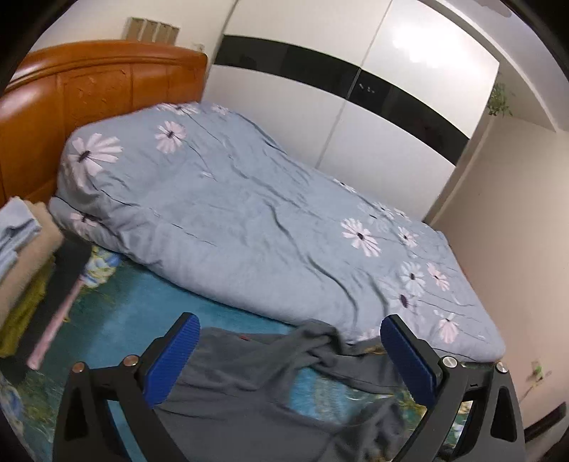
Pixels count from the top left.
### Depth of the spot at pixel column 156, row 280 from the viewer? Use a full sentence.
The depth of the spot at pixel column 156, row 280 is 0.482m.

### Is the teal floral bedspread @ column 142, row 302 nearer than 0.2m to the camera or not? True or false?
False.

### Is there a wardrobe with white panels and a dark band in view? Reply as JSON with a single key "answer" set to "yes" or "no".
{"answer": "yes"}

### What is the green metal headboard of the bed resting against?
The headboard isn't green metal; it is brown and looks like polished wood.

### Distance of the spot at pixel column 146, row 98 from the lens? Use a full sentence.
In this image, the depth of the spot at pixel column 146, row 98 is roughly 0.779m.

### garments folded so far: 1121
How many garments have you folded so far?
I have folded 1121 garments so far.

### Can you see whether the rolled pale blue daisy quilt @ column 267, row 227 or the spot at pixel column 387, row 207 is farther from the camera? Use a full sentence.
Of the two, the rolled pale blue daisy quilt @ column 267, row 227 and the spot at pixel column 387, row 207, the farther is the spot at pixel column 387, row 207.

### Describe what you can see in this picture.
My two gripper fingers reach over a bed with a patterned teal cover, a crumpled grey garment, a bunched-up flowered quilt and a stack of folded fabrics, with a wooden headboard and a wardrobe behind.

